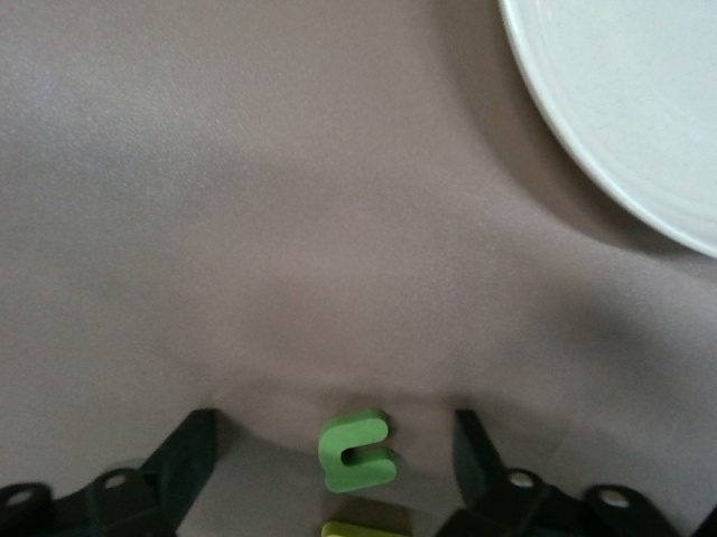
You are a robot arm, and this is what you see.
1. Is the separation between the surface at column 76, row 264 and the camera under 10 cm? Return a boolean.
False
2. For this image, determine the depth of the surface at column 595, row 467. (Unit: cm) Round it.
About 15 cm.
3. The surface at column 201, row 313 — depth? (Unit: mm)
About 143 mm.
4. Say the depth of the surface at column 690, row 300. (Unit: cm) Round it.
About 15 cm.
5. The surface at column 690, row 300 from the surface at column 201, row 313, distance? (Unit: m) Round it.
About 0.17 m.
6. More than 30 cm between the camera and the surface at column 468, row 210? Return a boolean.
False
